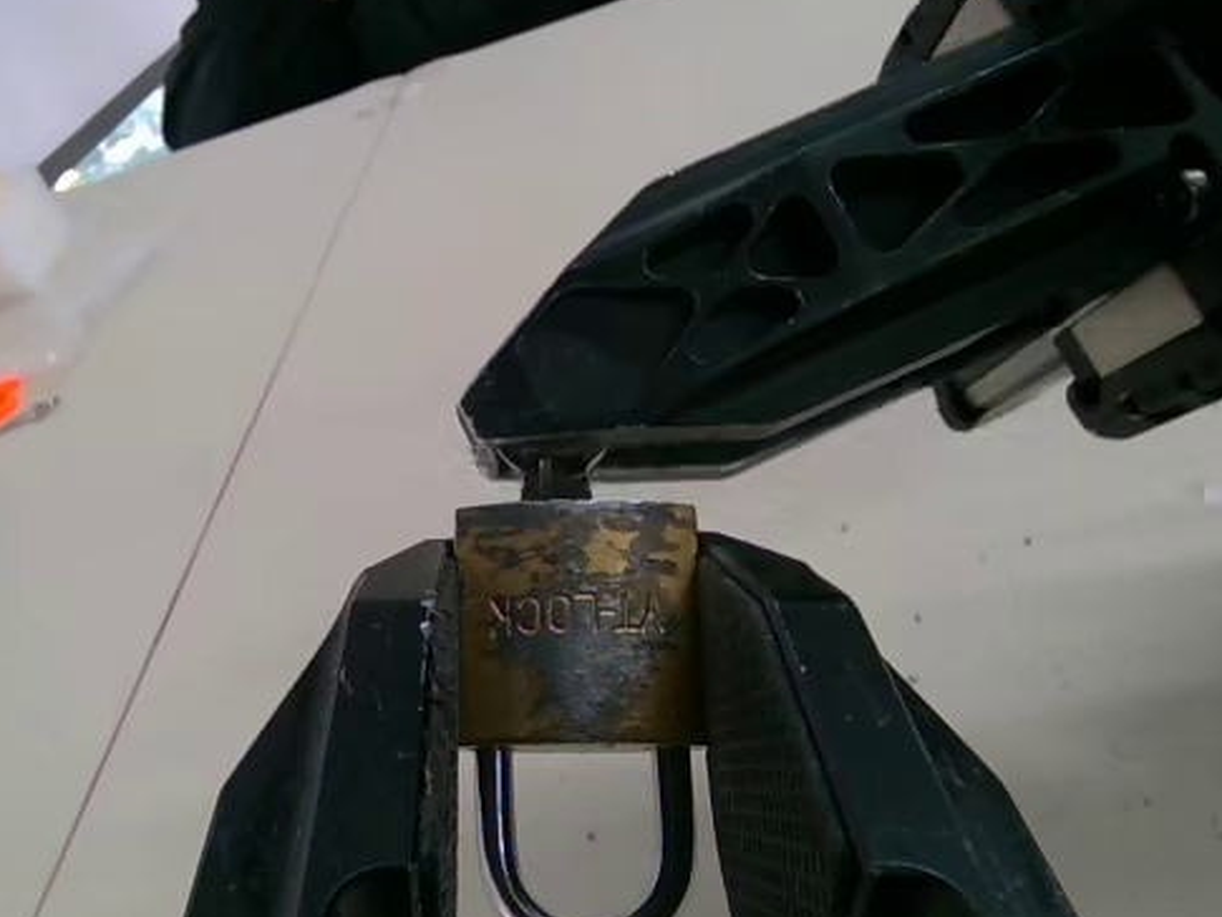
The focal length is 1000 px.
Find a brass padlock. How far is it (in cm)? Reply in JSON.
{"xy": [575, 588], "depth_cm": 9.4}
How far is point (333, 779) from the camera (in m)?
0.06
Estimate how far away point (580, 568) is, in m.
0.09
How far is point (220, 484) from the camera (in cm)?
36.3
